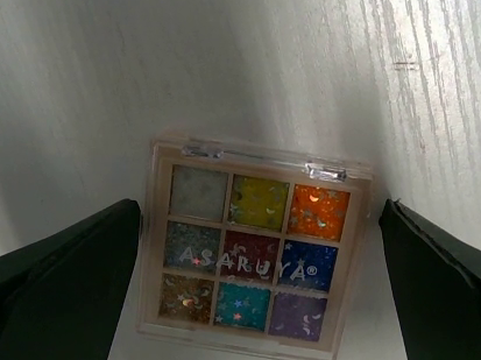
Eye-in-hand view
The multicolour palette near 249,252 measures 2.8 inches across.
